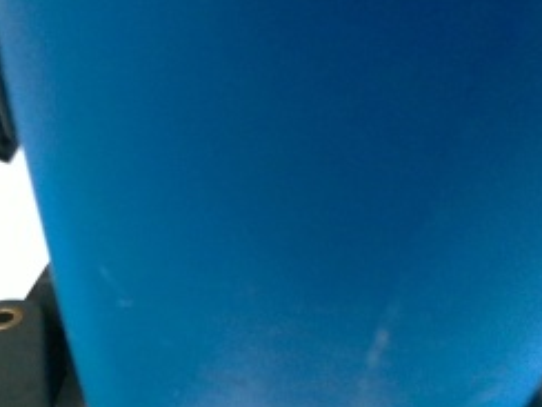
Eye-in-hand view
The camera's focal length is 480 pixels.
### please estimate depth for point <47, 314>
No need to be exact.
It's about 0.08 m away.

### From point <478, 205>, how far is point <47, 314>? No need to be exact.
~0.07 m

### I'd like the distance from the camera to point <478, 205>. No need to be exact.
It's about 0.05 m away.

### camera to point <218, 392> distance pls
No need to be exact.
It's roughly 0.06 m from the lens.

